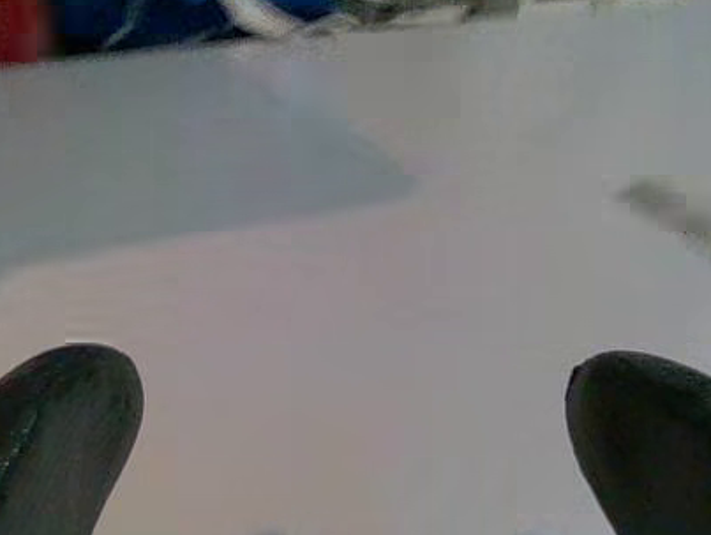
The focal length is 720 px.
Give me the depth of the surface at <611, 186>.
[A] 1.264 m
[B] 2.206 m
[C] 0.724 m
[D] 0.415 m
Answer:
D
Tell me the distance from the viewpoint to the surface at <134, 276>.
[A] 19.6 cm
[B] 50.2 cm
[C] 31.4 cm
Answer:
C
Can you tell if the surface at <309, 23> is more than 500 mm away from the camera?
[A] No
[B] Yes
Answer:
B
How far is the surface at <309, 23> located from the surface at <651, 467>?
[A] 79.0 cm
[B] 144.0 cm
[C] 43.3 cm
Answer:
A
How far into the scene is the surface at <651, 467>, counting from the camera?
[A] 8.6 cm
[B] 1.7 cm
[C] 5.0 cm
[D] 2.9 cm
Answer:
A
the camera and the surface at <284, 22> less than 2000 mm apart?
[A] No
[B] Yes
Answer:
B
